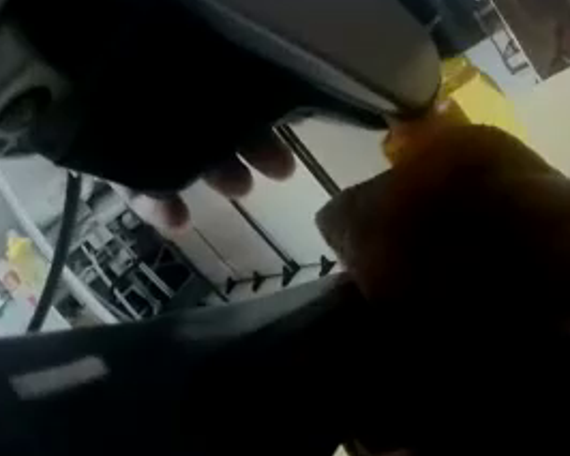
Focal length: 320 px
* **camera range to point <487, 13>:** 201.6 centimeters
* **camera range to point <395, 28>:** 5.8 centimeters
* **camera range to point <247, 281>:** 303.8 centimeters
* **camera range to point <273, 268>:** 268.6 centimeters
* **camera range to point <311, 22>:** 5.5 centimeters
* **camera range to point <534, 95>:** 31.5 centimeters
